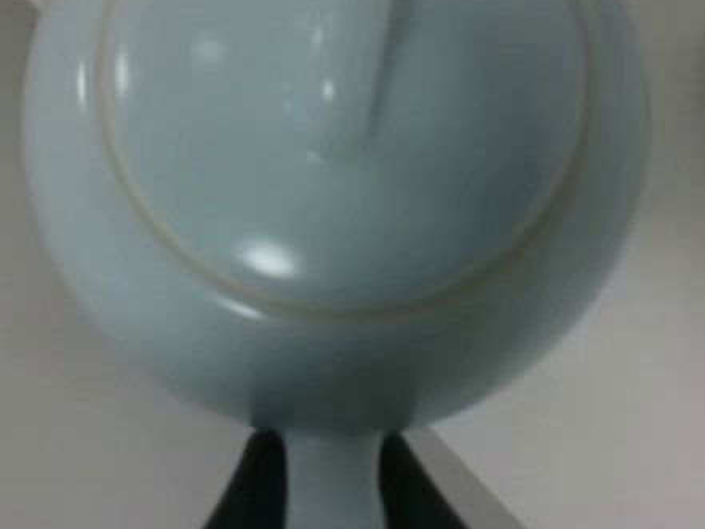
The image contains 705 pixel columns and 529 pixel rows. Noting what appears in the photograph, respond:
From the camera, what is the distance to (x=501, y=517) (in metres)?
0.41

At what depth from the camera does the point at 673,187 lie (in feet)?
0.86

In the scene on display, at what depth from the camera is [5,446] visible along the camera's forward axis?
0.34 m

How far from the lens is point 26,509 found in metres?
0.34

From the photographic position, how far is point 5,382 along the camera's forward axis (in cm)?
34.4

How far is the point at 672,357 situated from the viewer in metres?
0.30

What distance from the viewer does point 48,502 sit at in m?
0.34

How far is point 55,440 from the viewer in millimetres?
346

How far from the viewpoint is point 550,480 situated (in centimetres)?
39.0
